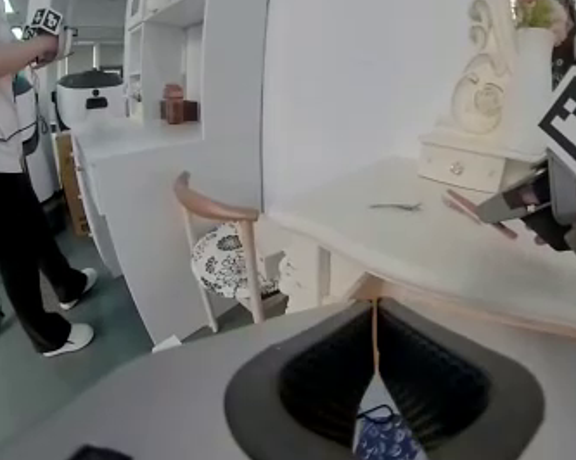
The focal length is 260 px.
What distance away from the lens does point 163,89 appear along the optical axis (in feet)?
4.18

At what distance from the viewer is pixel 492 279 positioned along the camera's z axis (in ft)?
0.69

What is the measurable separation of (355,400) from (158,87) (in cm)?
156.9

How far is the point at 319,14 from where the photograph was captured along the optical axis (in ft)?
2.12

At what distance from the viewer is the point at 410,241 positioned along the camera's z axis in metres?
0.29

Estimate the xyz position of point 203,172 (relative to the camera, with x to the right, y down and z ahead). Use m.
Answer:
(-0.294, -0.189, 0.906)

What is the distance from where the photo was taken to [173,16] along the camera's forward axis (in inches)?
38.19

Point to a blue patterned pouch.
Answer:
(390, 447)

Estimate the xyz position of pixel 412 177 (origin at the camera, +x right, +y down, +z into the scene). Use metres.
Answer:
(0.252, -0.105, 0.484)

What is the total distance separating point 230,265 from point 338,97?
58.7cm

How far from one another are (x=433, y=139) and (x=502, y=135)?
0.462 feet

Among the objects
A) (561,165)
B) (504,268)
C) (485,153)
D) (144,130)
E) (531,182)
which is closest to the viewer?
(561,165)

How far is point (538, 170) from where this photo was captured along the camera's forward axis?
14.8 centimetres

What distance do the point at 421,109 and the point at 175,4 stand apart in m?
1.01

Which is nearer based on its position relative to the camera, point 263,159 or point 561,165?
point 561,165

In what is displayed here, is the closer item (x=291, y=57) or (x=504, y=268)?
(x=504, y=268)

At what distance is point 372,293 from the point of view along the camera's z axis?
1.159ft

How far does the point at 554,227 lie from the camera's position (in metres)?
0.16
